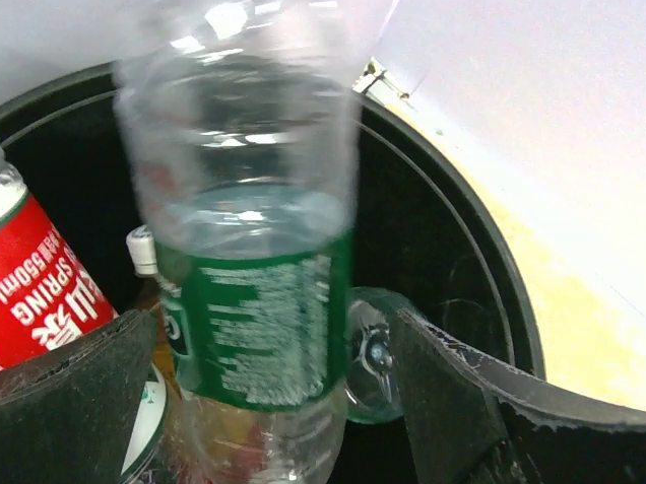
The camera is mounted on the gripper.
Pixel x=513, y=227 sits 49 centimeters from the camera.
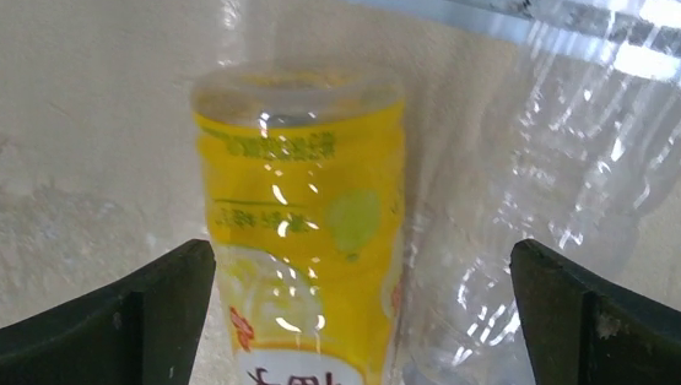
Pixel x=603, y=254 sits 21 centimeters from the camera.
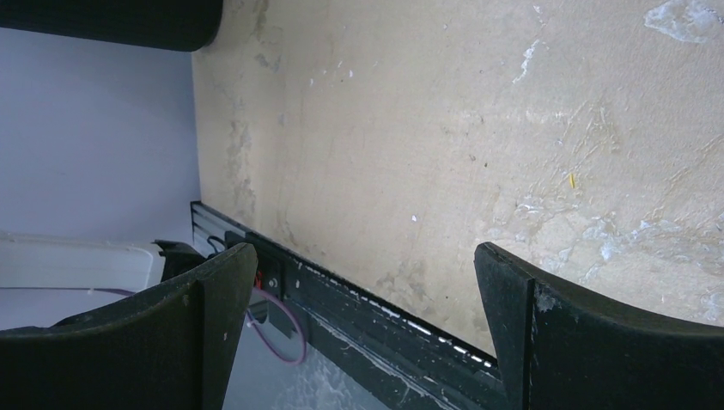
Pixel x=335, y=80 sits 41 centimeters from the camera.
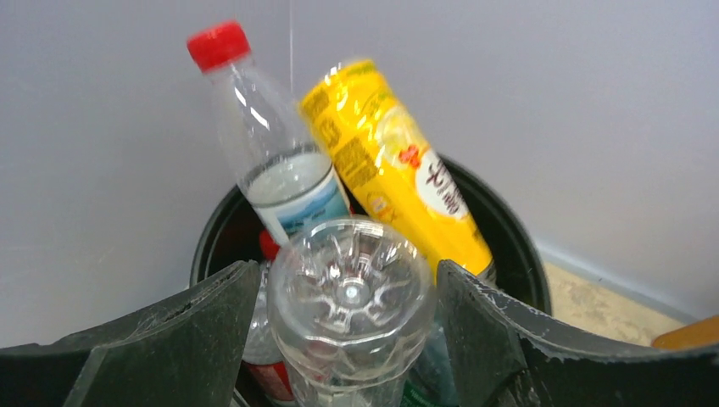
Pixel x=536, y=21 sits 37 centimeters from the camera.
